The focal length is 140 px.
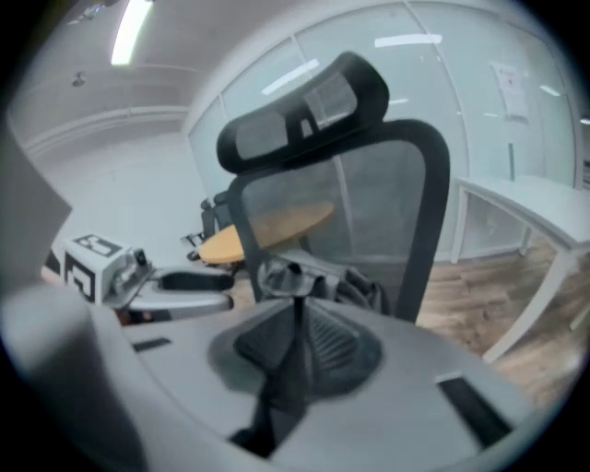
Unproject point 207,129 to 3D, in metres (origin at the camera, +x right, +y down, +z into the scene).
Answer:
(-1.222, -1.406, 1.446)

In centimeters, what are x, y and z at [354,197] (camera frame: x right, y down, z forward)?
(11.7, -7.1, 26.9)

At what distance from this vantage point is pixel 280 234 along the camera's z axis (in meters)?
0.390

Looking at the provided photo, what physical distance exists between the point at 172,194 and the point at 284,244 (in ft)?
7.708

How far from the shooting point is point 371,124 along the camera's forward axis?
0.508 ft

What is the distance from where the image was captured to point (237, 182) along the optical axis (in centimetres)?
37.2

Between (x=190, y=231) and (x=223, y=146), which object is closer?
(x=223, y=146)

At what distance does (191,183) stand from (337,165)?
251.9 cm

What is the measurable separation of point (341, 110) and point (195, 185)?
2.557 m

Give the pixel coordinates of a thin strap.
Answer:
(297, 318)

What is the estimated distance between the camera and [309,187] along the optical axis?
12.48 inches

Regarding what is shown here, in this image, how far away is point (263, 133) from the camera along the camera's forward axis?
0.876 ft

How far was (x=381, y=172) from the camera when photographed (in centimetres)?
22.1

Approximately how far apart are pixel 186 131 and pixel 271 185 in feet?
8.868

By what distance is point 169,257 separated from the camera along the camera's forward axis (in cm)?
164.5

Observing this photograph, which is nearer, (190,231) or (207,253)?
(207,253)

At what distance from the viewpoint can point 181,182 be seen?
1.756 meters

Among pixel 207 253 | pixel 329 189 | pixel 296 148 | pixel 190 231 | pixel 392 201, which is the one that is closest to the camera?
pixel 392 201
